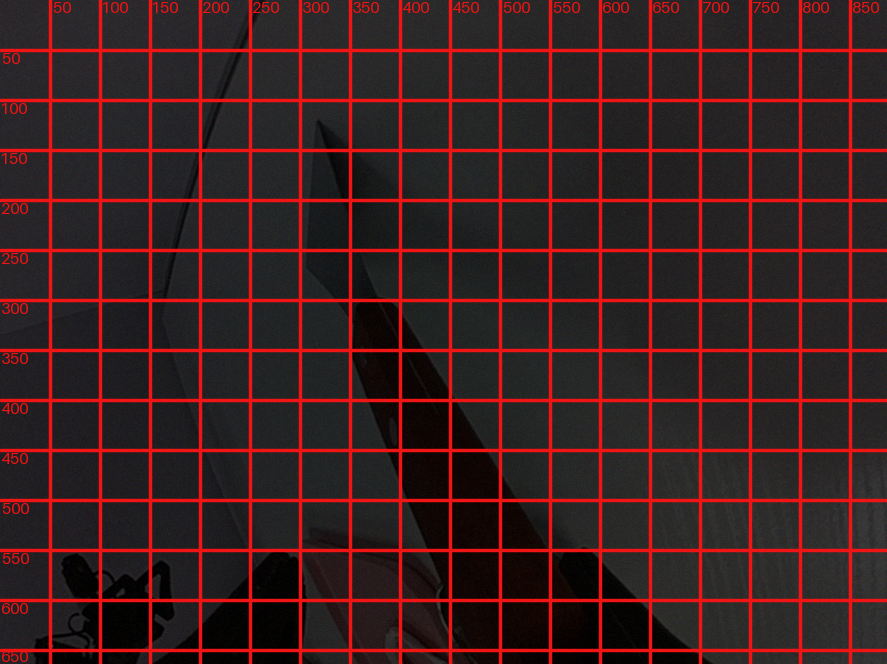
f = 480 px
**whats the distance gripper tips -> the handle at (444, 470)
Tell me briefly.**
Around 2.4 cm to the handle at (444, 470).

